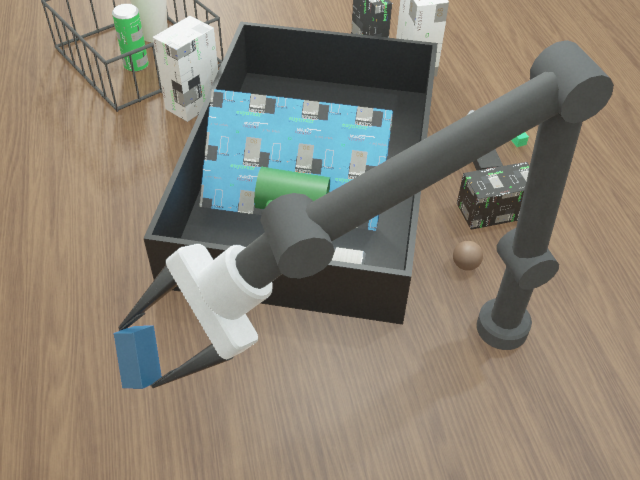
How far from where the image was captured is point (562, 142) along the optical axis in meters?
0.806

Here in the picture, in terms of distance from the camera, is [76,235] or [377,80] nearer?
[76,235]

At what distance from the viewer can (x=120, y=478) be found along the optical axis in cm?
96.2

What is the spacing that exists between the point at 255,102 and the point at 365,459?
1.960ft

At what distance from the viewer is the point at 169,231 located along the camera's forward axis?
117.3cm

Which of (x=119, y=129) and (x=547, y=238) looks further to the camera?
(x=119, y=129)

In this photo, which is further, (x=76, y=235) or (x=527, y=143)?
(x=527, y=143)

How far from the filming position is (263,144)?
1218 mm

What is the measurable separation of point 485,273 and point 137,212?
2.001ft

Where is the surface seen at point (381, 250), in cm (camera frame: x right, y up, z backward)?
(10.4, -1.8, -122.9)

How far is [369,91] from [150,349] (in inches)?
33.20

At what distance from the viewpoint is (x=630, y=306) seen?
3.815 feet

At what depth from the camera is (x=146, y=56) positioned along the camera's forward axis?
5.093 ft

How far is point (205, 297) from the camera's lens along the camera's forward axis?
0.773 metres

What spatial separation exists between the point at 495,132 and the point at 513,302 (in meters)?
0.369

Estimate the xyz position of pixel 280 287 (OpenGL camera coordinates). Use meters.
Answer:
(-0.061, -0.073, -1.115)

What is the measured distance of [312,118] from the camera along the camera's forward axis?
3.950ft
